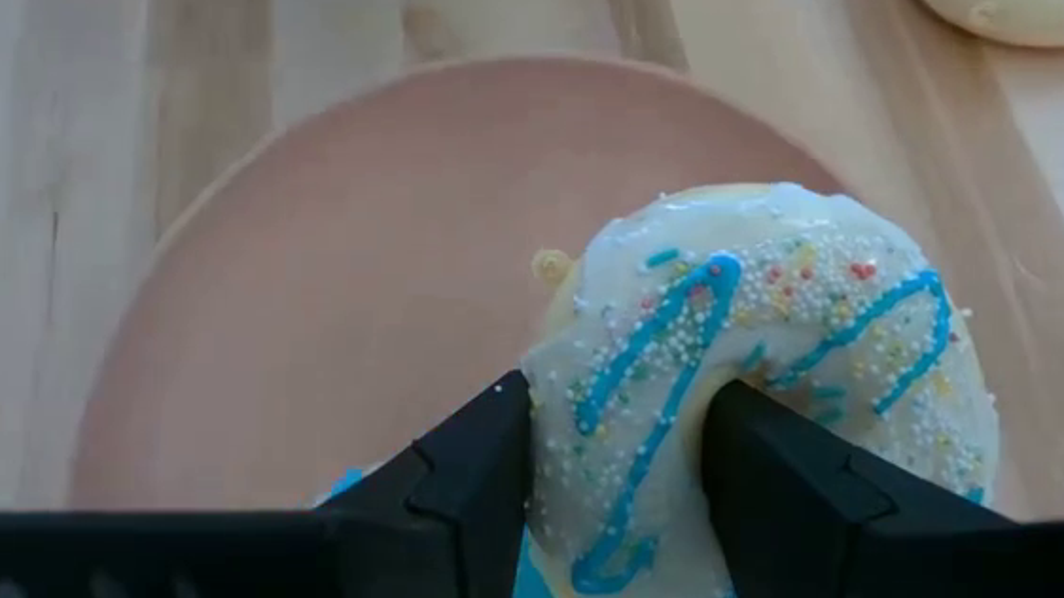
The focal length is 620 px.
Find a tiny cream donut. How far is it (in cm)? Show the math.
Position in the image: (754, 281)
Edges: (532, 497), (942, 288)
Size in pixels = √((942 − 532)² + (497 − 288)²) = 460 px
True size ≈ 6.8 cm
Depth = focal length × true size / size in pixels = 620 × 6.8 / 460 = 9.2 cm
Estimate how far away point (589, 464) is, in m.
0.086
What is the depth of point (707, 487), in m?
0.097
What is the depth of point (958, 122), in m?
0.169
